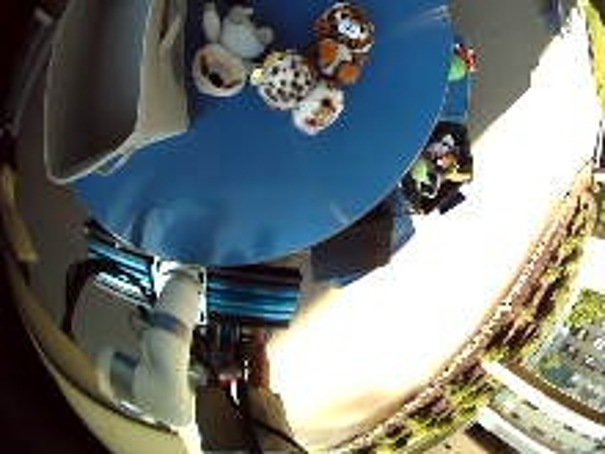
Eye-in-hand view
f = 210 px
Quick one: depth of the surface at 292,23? 0.268 m or so.
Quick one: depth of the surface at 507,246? 2.046 m or so.
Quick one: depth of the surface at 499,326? 3.079 m or so.
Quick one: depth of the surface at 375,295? 1.608 m or so.
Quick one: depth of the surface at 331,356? 1.762 m or so.
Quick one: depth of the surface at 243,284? 0.527 m or so.
